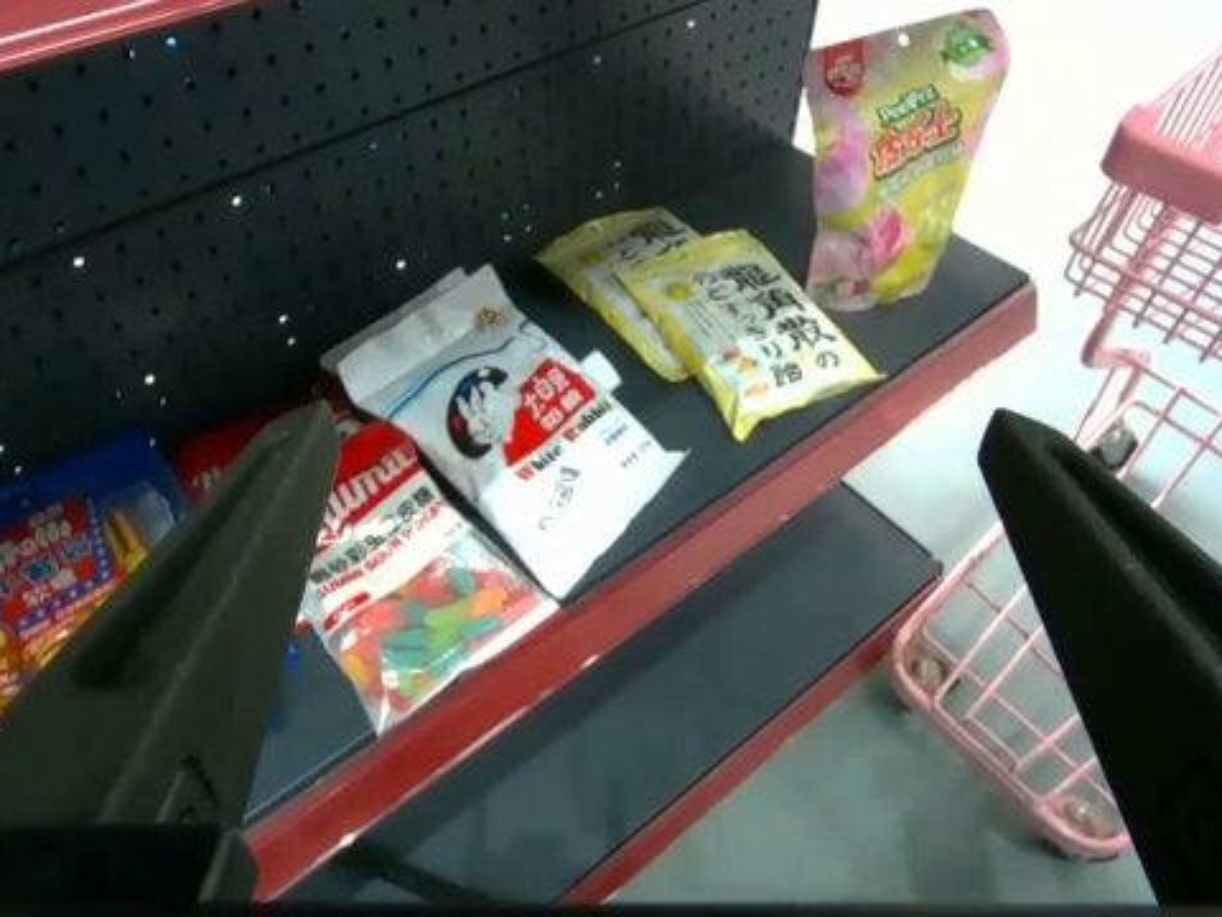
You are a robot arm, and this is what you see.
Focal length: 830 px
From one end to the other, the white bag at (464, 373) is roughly 20.7 centimetres.
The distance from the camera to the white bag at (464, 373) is 55.6 centimetres.
